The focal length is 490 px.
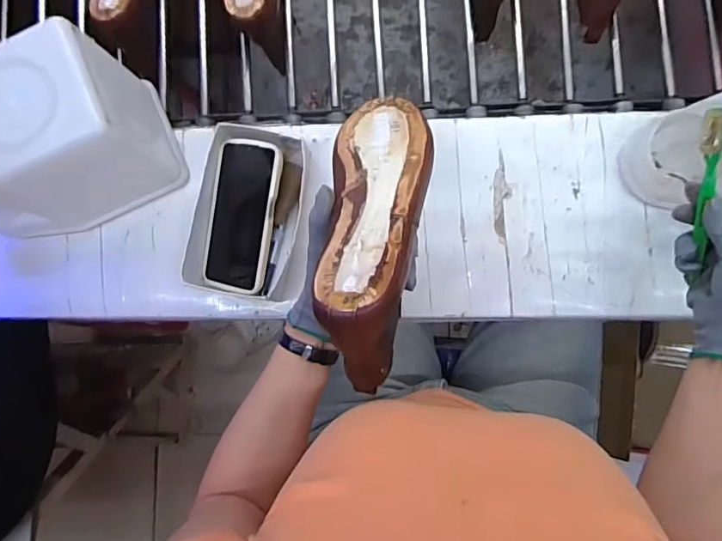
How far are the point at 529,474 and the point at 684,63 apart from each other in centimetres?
59.2

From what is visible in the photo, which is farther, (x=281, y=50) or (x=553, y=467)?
(x=281, y=50)

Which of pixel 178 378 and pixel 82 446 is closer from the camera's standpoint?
pixel 82 446

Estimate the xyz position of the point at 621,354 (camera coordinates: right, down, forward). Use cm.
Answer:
(49.9, 16.1, 93.9)

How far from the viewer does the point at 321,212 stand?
0.386m

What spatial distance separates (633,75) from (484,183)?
0.398 m

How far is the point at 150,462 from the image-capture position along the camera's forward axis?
54.95 inches

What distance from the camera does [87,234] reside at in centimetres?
61.0

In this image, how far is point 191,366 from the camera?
137.0 centimetres

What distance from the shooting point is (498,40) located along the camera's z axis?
79.1 centimetres

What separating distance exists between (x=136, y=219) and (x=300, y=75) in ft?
1.286

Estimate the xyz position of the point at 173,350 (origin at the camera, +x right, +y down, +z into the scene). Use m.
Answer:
(-0.512, 0.219, 1.345)

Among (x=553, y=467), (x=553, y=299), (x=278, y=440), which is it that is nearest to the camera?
(x=553, y=467)

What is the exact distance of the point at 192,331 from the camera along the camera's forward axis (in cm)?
136.9

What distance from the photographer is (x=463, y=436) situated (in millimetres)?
343

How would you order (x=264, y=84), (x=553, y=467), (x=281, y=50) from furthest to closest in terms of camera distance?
(x=264, y=84) → (x=281, y=50) → (x=553, y=467)

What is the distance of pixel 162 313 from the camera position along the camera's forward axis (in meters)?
0.605

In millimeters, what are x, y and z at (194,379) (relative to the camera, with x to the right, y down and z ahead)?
(-466, 307, 1381)

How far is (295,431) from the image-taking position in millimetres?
435

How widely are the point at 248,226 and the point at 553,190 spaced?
1.184ft

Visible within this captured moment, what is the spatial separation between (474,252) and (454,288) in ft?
0.156

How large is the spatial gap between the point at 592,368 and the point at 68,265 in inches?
26.97

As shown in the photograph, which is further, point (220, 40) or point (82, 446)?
point (82, 446)
